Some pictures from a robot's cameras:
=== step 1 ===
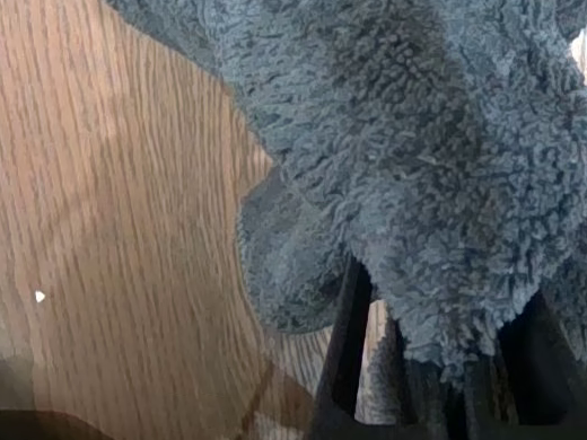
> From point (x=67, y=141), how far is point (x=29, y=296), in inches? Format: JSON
{"estimate_in": 4.7}
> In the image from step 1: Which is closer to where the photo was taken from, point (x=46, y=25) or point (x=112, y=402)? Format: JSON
{"estimate": "point (x=46, y=25)"}
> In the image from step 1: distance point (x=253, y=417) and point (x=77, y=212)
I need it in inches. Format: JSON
{"estimate_in": 7.6}
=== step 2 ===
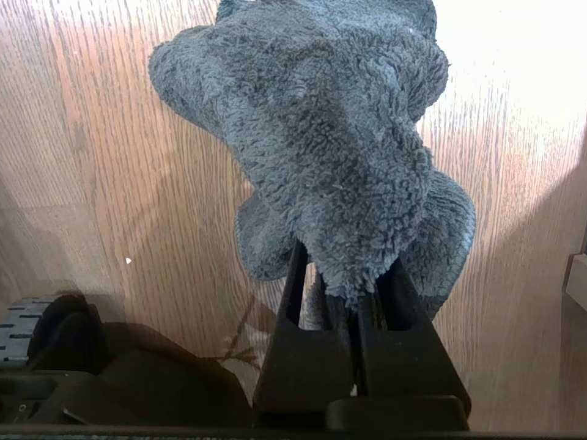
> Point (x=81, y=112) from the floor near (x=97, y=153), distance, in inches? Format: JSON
{"estimate_in": 1.9}
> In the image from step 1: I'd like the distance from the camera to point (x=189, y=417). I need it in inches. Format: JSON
{"estimate_in": 21.5}
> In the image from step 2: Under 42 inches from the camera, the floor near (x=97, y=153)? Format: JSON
{"estimate": true}
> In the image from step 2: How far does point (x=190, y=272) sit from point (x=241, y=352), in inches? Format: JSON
{"estimate_in": 5.5}
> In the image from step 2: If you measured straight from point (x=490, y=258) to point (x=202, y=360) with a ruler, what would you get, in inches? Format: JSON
{"estimate_in": 16.2}
